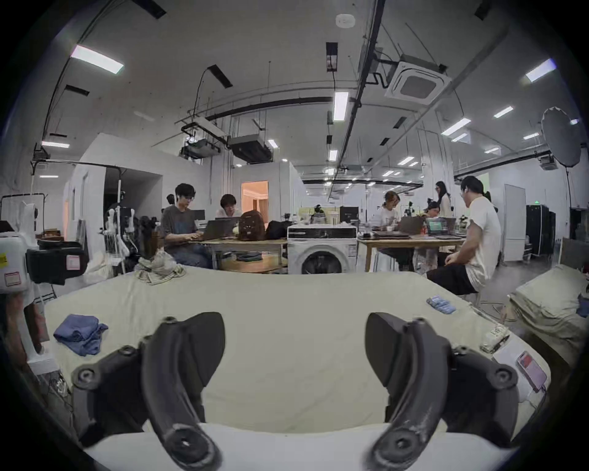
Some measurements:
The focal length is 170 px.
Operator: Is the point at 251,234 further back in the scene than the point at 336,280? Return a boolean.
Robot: True
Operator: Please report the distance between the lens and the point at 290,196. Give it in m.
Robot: 6.40 m
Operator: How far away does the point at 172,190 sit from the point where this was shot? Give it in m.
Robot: 4.38 m
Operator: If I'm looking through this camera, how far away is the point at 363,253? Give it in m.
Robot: 1.41 m
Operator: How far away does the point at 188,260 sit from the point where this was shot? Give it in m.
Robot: 1.59 m
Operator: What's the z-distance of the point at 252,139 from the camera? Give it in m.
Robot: 4.75 m
